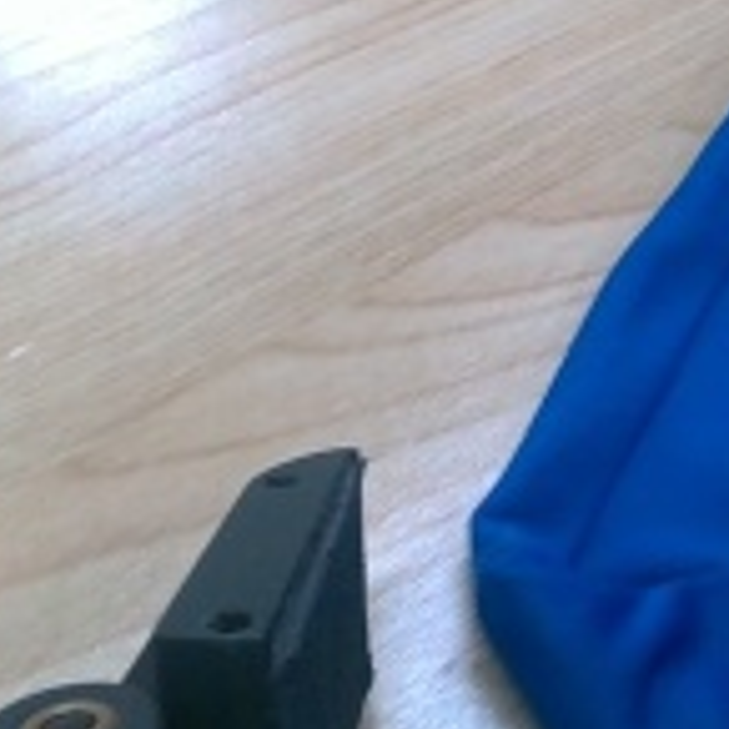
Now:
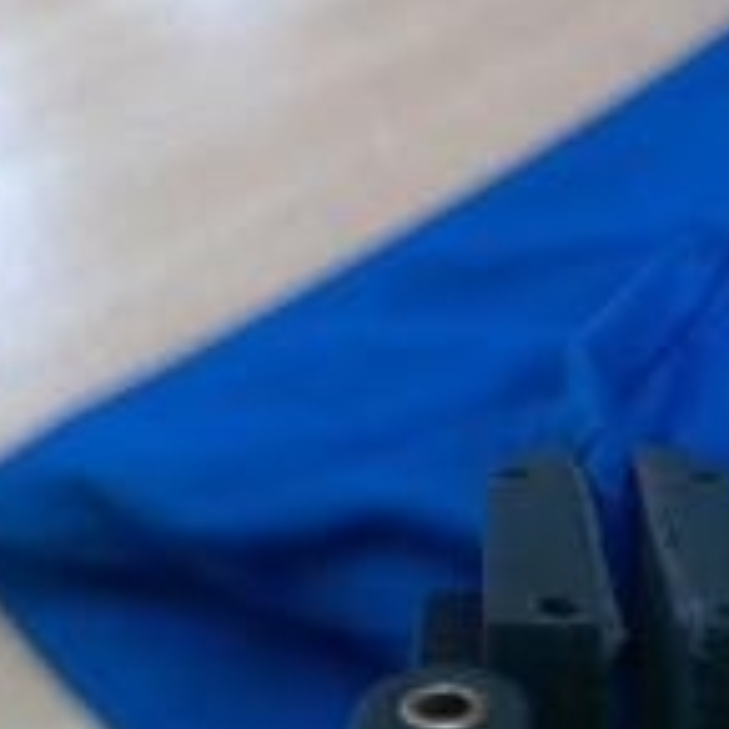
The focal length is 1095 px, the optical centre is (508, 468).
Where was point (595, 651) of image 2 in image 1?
on the gripper
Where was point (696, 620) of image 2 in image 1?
on the gripper
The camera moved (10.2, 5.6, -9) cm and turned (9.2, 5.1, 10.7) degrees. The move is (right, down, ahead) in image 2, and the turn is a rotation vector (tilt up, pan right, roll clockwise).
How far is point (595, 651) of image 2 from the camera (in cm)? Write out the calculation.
In image 1: it moves with the camera, so can't triangulate
Depth ≈ 8.1 cm
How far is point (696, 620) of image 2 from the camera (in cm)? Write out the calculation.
In image 1: it moves with the camera, so can't triangulate
Depth ≈ 7.9 cm
